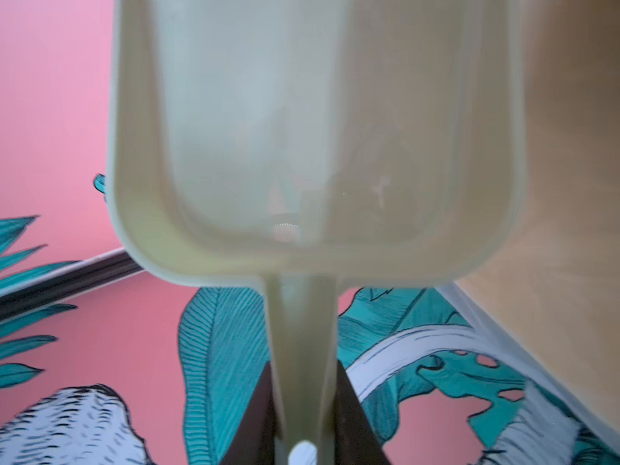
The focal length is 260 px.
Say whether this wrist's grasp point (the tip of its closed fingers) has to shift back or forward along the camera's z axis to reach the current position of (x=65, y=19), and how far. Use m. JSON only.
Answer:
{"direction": "forward", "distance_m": 0.121}

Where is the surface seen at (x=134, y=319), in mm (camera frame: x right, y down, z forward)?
(-293, 135, 432)

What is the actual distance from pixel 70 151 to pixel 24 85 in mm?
77

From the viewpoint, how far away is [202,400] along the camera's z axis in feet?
1.222

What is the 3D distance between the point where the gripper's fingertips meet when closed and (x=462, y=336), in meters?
0.400

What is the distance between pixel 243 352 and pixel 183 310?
125 mm

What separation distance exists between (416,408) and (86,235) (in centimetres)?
55.3

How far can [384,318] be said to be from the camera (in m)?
0.421

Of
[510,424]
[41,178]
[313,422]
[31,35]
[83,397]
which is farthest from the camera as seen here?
[83,397]

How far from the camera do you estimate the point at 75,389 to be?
38.3 centimetres

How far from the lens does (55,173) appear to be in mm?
317

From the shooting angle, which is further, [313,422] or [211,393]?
[211,393]

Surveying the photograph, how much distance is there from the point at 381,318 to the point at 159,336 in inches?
13.97

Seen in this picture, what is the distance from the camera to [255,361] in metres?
0.396

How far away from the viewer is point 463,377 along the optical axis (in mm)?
380

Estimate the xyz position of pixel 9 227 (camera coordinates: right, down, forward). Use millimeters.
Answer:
(-416, -6, 350)

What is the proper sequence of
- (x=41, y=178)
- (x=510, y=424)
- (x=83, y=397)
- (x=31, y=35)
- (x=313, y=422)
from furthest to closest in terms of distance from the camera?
1. (x=83, y=397)
2. (x=510, y=424)
3. (x=41, y=178)
4. (x=31, y=35)
5. (x=313, y=422)

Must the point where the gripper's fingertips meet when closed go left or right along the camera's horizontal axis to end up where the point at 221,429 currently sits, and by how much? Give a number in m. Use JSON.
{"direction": "left", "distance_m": 0.117}

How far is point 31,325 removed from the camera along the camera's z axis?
0.433 m

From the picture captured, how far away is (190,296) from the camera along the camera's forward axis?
1.467 feet

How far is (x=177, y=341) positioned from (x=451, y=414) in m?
0.408

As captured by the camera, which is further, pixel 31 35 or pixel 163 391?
pixel 163 391

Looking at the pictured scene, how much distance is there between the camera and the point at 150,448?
34.8cm

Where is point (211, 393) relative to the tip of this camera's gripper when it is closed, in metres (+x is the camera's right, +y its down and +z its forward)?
(-0.138, 0.167, 0.281)

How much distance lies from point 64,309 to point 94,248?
0.112m

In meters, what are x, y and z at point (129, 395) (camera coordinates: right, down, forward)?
(-0.262, 0.220, 0.378)

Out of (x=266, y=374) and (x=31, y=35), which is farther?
(x=31, y=35)
